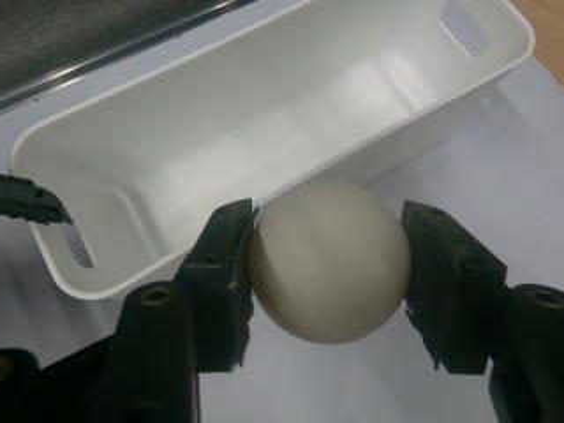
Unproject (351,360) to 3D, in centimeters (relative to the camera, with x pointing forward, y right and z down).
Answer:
(24.7, 4.5, 9.6)

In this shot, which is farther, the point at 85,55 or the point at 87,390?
the point at 85,55

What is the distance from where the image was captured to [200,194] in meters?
0.280

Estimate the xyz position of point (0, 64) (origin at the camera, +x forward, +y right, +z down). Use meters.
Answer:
(1.146, -0.837, -0.438)

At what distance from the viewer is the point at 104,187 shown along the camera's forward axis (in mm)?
263

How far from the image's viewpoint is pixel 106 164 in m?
0.246

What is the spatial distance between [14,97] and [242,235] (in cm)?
129.2

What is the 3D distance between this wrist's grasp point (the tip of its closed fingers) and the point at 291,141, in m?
0.188

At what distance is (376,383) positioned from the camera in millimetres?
242

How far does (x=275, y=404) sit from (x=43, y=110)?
285 millimetres

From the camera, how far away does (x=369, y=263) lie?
0.282ft

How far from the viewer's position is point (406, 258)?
9.1 cm

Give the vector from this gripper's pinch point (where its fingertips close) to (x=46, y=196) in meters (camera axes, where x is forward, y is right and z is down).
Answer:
(0.051, -0.111, -0.013)

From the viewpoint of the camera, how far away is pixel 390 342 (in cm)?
24.9

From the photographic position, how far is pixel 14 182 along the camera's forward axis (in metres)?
0.163

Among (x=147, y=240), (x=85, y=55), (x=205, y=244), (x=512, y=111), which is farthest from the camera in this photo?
(x=85, y=55)

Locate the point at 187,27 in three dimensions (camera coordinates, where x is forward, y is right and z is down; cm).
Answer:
(116.7, -28.7, -56.2)

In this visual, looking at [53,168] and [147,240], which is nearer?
[53,168]

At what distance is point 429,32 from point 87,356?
289 mm

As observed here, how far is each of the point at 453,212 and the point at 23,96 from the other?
1.231m

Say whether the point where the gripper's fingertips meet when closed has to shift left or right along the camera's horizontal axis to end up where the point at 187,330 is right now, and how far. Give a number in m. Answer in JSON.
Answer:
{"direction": "left", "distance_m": 0.026}

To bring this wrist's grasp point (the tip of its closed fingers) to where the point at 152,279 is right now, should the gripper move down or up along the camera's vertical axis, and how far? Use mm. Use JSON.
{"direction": "down", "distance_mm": 25}

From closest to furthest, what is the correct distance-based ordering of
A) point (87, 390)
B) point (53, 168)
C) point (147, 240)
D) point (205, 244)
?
point (87, 390), point (205, 244), point (53, 168), point (147, 240)

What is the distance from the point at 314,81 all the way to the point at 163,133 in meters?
0.124

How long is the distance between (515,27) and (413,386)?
0.222 metres

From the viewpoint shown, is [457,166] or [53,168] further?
[457,166]

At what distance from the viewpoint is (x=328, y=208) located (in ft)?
0.306
